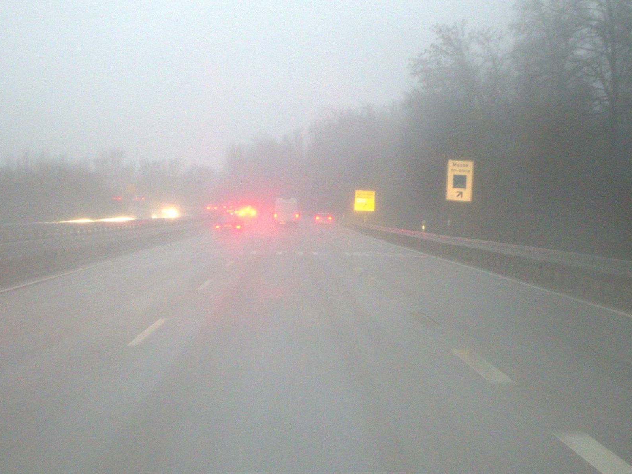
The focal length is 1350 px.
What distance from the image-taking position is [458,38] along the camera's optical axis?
61.2m

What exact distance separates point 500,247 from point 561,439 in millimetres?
52919

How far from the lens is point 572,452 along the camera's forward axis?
8.91 m

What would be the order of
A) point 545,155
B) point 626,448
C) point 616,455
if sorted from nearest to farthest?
point 616,455 < point 626,448 < point 545,155

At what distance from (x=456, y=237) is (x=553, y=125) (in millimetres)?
6683

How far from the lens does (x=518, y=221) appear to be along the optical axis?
61467mm

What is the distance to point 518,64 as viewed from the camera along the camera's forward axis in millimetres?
61017

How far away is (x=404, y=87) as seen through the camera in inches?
2428

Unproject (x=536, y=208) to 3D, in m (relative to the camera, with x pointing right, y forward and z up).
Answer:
(9.99, 61.33, 1.30)

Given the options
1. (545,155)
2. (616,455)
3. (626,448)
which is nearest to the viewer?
(616,455)

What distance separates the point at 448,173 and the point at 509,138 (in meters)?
3.16

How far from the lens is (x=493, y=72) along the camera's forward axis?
61.4 m

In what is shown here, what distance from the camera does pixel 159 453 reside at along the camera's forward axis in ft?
27.6

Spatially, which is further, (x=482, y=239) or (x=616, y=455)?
(x=482, y=239)

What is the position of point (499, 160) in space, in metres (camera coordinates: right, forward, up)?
(8.36, 61.56, 3.46)

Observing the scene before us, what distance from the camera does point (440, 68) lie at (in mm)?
61524

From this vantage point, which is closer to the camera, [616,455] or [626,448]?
[616,455]

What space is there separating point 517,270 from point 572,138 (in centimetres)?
643

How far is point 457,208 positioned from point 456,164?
197 cm

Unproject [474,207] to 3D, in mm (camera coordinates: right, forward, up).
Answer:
(7256, 61809, 1322)

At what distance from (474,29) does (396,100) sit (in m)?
4.74

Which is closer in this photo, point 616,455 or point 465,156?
point 616,455

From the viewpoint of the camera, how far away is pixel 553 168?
61.2m
